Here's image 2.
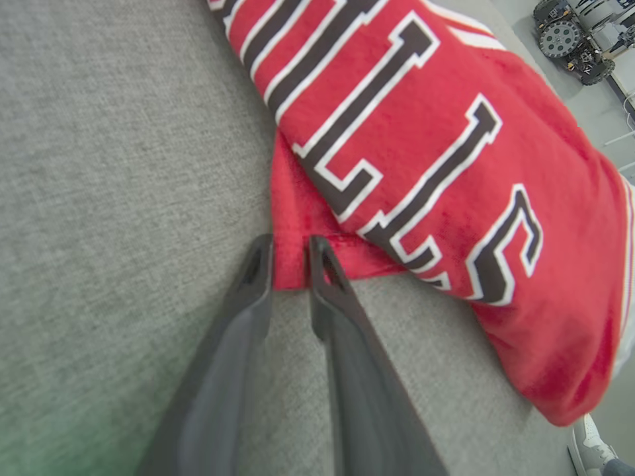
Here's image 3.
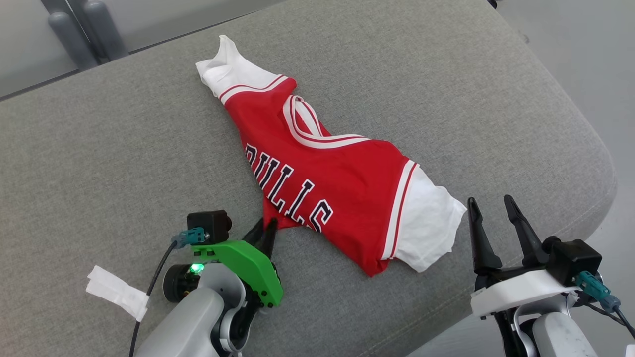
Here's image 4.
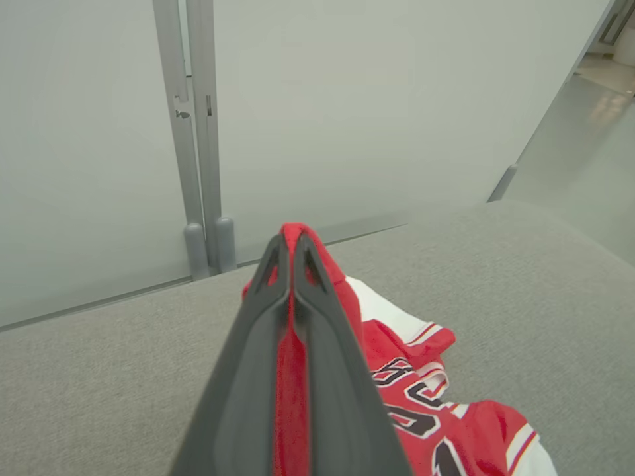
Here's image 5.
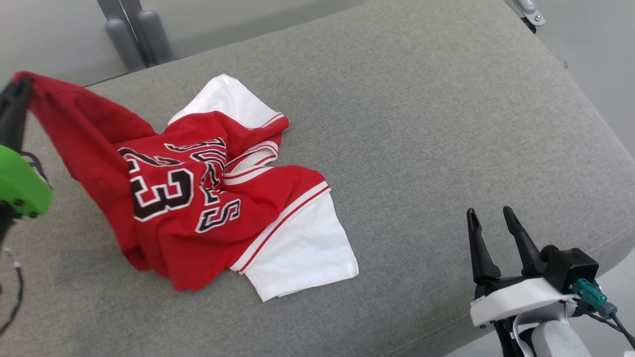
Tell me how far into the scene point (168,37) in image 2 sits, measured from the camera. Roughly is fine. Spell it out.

nine centimetres

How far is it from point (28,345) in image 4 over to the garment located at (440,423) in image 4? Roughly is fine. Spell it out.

forty-one centimetres

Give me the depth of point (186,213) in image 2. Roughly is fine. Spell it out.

eight centimetres

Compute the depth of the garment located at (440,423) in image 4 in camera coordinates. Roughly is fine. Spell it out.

twenty-eight centimetres

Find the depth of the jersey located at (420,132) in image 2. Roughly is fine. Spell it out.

ten centimetres

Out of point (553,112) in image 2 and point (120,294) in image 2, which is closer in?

point (120,294) in image 2

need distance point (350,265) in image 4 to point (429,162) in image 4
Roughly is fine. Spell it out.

fifty-four centimetres

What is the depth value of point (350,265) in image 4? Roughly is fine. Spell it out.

forty-six centimetres

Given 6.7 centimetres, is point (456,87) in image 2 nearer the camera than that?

no

